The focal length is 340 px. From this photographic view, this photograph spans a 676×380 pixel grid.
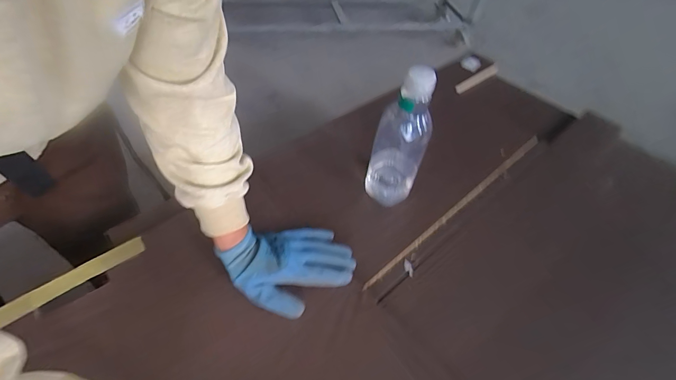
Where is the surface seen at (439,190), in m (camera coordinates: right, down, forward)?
(0.311, 0.001, 1.030)

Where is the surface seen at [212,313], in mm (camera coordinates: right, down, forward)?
(-173, 171, 465)

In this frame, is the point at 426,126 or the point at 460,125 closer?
the point at 426,126

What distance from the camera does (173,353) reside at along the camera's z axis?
1.428ft

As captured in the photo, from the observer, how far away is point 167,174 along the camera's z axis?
416mm

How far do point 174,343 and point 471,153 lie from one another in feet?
2.675

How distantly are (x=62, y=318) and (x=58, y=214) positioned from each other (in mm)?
228

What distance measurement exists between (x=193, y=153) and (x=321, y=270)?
22.4 centimetres

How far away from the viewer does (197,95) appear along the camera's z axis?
1.154 feet

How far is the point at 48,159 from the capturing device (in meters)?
0.556

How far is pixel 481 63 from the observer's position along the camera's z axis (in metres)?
0.990

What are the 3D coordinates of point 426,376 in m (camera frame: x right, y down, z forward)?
(0.113, 0.238, 0.430)

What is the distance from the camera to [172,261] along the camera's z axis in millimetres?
499

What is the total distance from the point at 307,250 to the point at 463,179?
23.95 inches

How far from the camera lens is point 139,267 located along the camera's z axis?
1.606 ft

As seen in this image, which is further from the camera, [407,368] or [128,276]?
[128,276]

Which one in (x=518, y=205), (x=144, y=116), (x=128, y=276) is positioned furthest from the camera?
(x=518, y=205)

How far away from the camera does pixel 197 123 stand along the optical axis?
37.1 centimetres

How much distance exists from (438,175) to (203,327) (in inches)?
31.48

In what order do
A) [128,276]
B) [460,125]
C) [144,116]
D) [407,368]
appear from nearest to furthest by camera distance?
[144,116]
[407,368]
[128,276]
[460,125]

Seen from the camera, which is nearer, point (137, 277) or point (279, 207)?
point (137, 277)

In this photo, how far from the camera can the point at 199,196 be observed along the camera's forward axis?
0.409m

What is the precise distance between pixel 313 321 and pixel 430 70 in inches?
15.04
